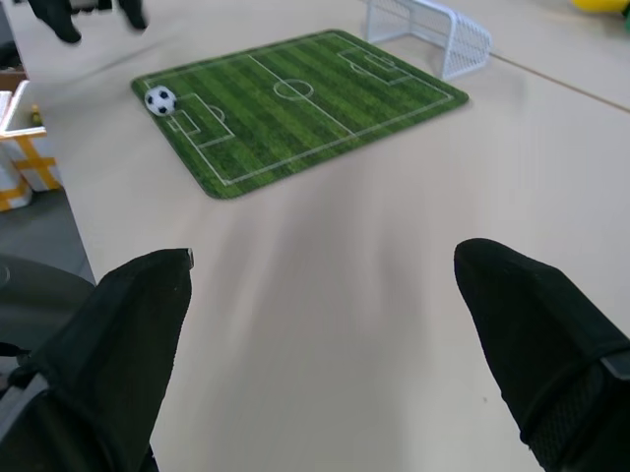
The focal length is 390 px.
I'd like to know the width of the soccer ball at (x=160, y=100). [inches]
0.9 in.
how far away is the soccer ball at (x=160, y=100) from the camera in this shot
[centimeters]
30.6 cm.
